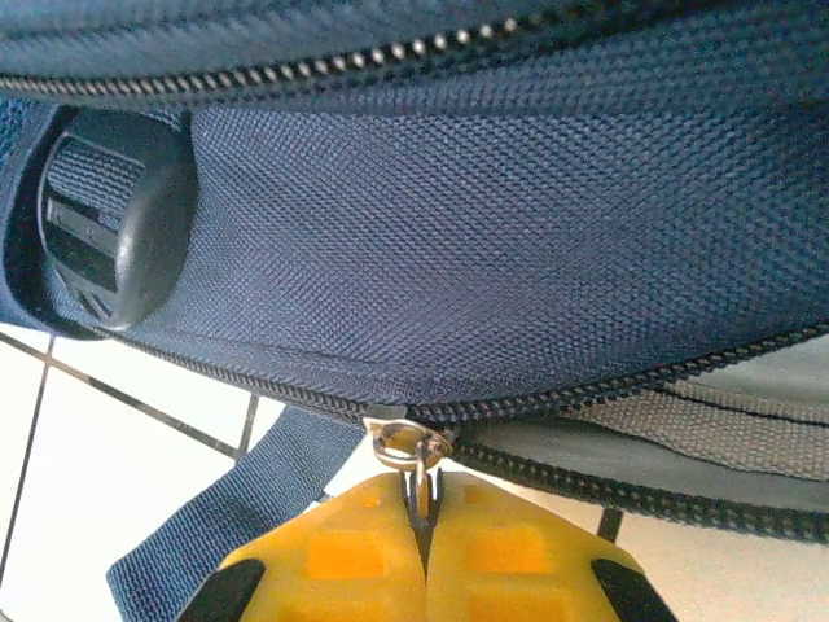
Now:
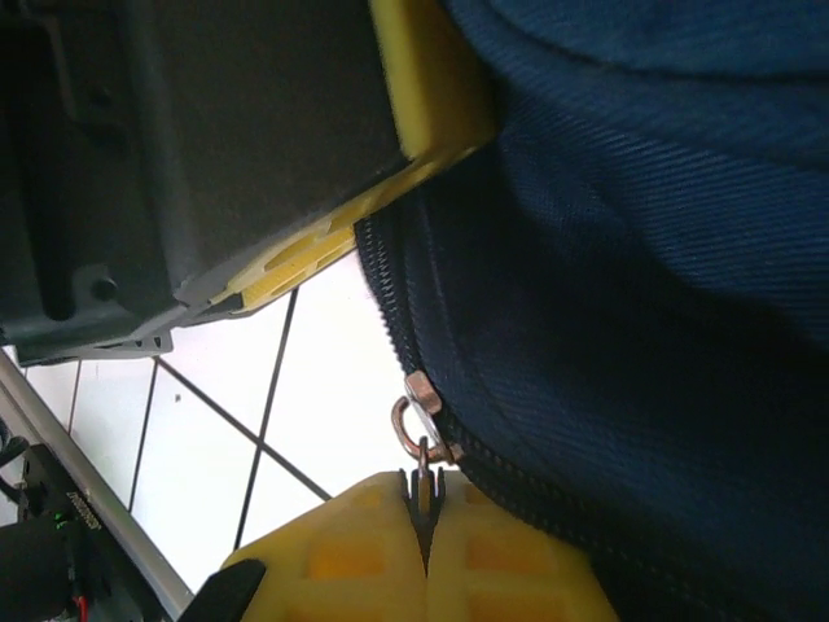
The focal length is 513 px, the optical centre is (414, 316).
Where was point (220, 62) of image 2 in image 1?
out of view
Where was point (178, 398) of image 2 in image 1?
out of view
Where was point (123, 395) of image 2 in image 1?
out of view
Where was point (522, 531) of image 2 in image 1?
on the gripper
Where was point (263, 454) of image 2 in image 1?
[52, 370]
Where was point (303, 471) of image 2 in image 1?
[97, 375]
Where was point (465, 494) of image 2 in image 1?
on the gripper
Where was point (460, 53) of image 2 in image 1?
out of view
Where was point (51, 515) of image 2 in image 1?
out of view
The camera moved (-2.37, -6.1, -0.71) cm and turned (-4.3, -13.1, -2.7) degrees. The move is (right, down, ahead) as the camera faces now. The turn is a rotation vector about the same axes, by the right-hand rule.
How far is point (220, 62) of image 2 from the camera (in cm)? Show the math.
Match in image 1: out of view, so can't triangulate
Depth by eye ≈ 6.6 cm
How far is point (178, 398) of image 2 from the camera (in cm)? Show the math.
Match in image 1: out of view, so can't triangulate
Depth by eye ≈ 26.9 cm
